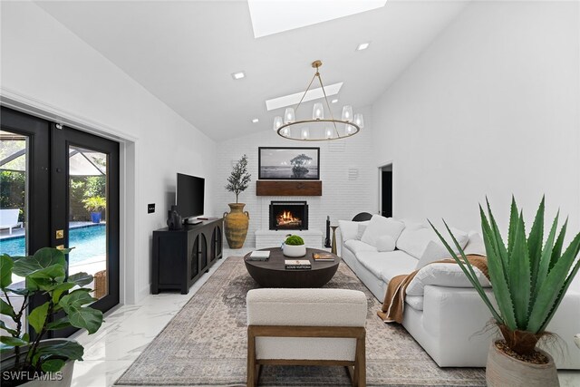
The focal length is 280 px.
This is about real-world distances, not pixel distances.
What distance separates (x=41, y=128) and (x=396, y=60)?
4.29 m

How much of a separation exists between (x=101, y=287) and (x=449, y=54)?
465 centimetres

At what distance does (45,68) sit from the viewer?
1906mm

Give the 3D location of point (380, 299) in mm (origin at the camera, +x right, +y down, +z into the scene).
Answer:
(973, 1144, 3059)

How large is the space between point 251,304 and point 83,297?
30.8 inches

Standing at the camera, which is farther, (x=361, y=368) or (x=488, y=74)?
(x=488, y=74)

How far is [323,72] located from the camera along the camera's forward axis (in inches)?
161

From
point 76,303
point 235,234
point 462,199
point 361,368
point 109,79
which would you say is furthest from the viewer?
point 235,234

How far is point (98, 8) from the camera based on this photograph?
1936mm

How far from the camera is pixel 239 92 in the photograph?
397 centimetres

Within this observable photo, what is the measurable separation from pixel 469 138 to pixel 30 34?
150 inches

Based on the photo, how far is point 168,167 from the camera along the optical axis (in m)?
3.89

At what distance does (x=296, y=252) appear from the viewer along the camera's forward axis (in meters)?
3.51

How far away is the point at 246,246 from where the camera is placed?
638cm

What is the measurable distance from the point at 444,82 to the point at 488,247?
270 cm

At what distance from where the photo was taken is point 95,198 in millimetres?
2709

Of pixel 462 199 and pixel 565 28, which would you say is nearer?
pixel 565 28

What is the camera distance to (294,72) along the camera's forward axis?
12.4ft

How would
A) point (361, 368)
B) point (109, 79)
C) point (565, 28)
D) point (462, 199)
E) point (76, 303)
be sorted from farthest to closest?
point (462, 199) > point (109, 79) > point (565, 28) > point (361, 368) > point (76, 303)

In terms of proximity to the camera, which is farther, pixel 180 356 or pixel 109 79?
pixel 109 79

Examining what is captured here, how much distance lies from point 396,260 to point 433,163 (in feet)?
4.59

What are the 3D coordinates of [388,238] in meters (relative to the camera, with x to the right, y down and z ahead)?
(1.38, 0.64, 3.98)

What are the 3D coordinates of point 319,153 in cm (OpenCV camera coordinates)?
(68, -91, 650)
